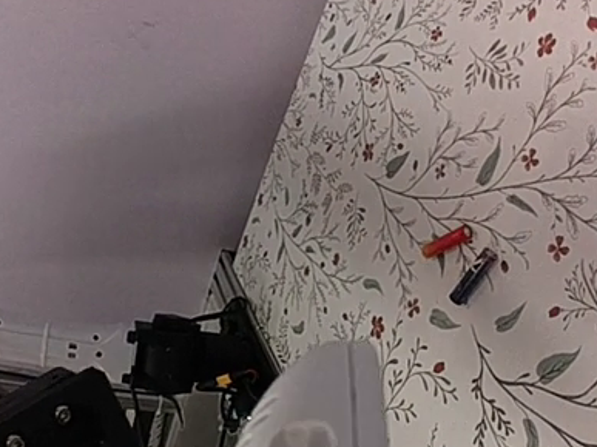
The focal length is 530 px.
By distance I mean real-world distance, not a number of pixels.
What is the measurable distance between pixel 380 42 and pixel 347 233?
0.20 metres

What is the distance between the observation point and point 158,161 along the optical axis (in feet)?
2.34

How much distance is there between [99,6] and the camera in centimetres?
60.3

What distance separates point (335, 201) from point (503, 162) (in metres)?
0.22

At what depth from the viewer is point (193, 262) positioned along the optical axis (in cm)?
79.6

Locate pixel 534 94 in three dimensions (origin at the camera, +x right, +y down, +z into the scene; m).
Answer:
(0.152, -0.085, 0.313)

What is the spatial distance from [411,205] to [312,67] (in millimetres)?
303

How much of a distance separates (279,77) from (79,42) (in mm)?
276

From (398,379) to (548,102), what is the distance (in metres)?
0.22

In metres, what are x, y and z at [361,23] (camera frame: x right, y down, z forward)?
(0.069, -0.218, 0.544)

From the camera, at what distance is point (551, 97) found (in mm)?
299

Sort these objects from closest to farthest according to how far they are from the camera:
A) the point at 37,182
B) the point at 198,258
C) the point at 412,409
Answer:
the point at 412,409 → the point at 37,182 → the point at 198,258

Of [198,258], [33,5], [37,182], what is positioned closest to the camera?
[33,5]

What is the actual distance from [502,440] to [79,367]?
1.376 ft

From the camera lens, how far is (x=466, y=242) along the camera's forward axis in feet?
1.13

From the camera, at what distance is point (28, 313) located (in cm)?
73.7

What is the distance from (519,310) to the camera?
11.47 inches

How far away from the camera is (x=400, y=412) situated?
0.37m

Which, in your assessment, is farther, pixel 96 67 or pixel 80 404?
pixel 96 67

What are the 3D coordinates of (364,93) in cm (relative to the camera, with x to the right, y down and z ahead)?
(6.6, -12.9, 51.0)

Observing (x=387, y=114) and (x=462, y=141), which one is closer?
(x=462, y=141)

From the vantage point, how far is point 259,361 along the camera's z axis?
1.949 feet

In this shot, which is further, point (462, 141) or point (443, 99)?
point (443, 99)
